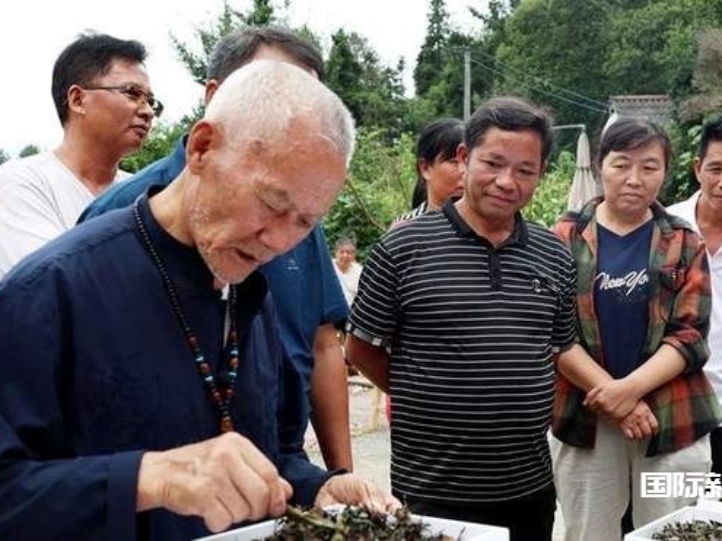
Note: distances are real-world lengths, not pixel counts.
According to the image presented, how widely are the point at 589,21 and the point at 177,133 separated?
1454 inches

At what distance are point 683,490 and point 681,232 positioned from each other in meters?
0.83

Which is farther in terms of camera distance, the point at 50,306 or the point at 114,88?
the point at 114,88

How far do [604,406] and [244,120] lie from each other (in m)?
1.95

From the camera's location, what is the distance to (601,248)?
324 centimetres

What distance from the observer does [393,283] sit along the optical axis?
289 centimetres

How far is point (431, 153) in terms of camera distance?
388cm

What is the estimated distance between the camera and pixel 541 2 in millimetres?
48857

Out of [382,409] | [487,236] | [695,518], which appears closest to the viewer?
[695,518]

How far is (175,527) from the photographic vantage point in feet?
5.04

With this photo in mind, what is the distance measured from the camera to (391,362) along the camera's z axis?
2.95 meters

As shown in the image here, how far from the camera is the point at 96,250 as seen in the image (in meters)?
1.51

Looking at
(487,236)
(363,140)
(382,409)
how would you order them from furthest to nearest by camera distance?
(363,140) > (382,409) > (487,236)

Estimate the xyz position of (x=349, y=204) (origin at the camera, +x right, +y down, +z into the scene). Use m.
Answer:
(-0.16, -0.90, 13.64)

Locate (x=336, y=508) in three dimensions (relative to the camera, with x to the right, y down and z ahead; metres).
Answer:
(-0.04, 0.41, 1.72)

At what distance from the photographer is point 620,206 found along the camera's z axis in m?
3.25

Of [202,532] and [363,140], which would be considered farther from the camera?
[363,140]

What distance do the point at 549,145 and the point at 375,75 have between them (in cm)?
3888

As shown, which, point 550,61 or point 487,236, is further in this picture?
point 550,61

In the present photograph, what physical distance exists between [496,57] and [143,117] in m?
48.2

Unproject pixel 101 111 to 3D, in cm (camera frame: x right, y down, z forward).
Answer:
(-78, -48, 302)

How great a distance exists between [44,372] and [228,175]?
1.22 feet

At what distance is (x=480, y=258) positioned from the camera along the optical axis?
2887 millimetres
